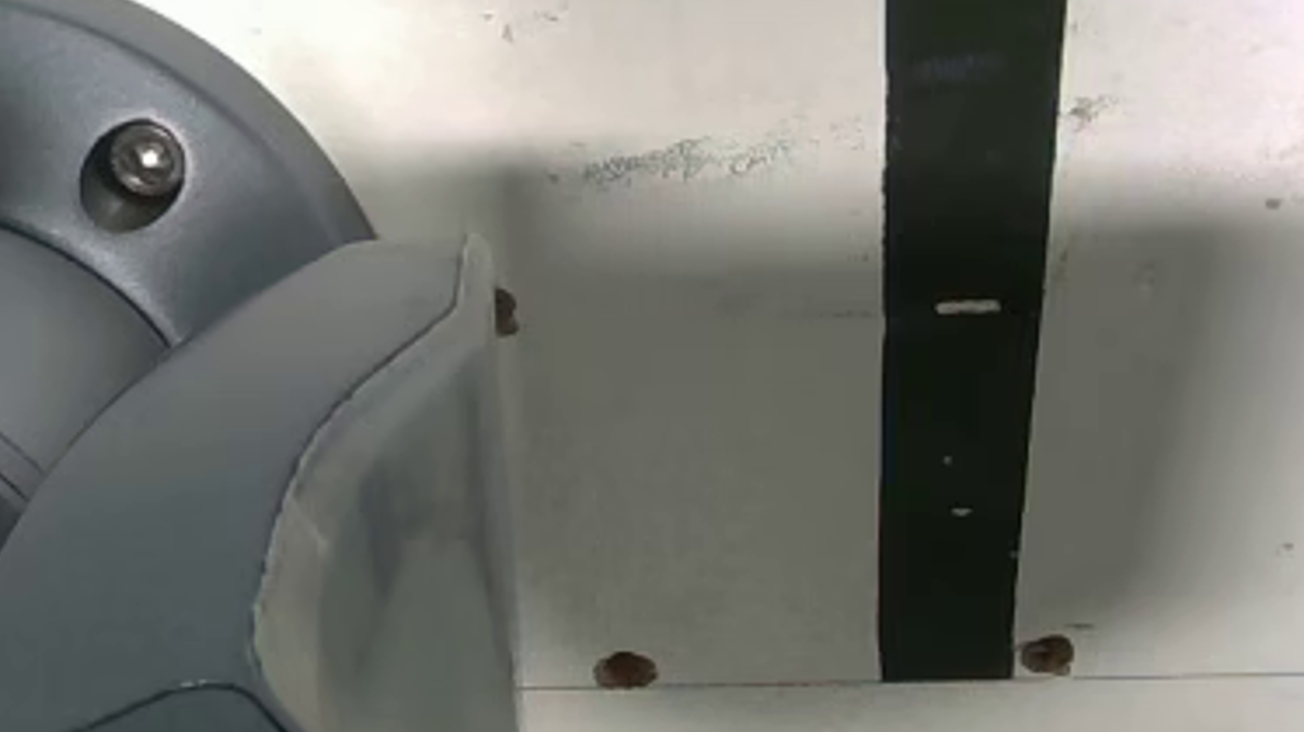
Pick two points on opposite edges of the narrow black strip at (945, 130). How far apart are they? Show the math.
Physical size ≈ 2.0 cm
Opposite edges: (886, 126), (1052, 139)
Size in the image = √((1052 - 886)² + (139 - 126)²) = 167 px
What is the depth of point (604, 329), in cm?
18.3
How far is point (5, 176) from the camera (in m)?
0.156
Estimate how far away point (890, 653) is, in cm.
21.0
